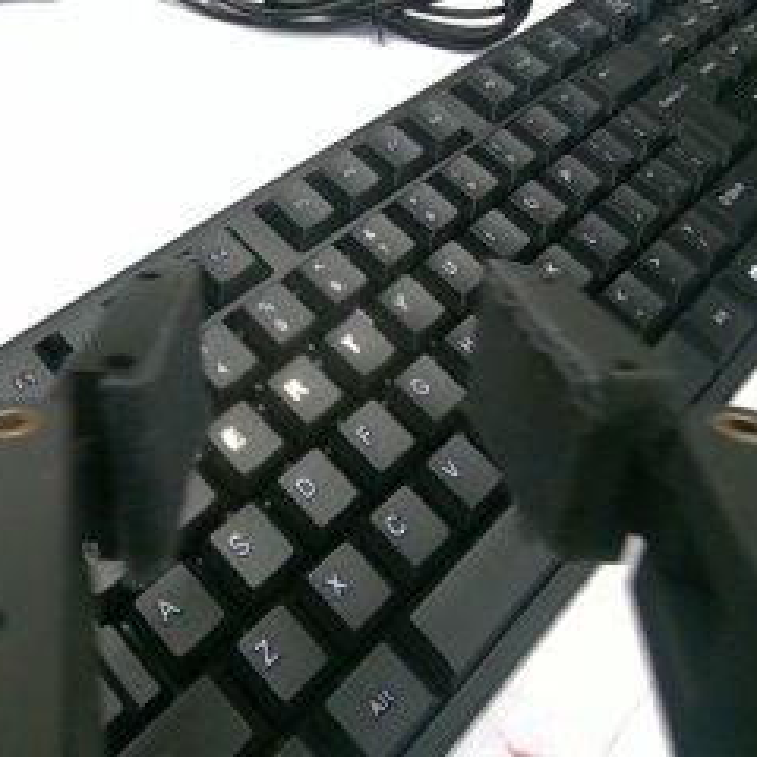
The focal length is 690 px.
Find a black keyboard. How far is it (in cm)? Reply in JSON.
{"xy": [667, 152], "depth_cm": 21.4}
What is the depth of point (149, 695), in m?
0.13
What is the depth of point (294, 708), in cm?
13.0
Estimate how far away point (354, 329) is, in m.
0.17
